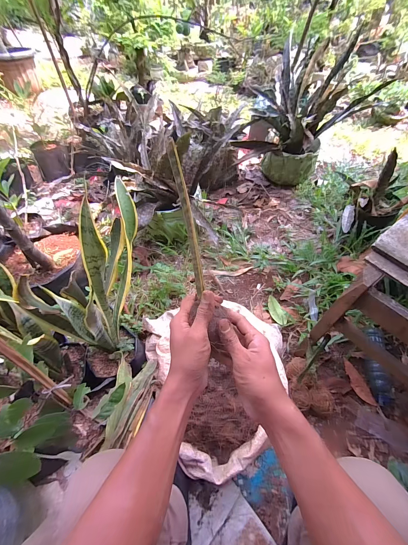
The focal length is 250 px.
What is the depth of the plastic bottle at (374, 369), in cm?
75.8
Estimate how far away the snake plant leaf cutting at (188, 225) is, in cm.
29.5
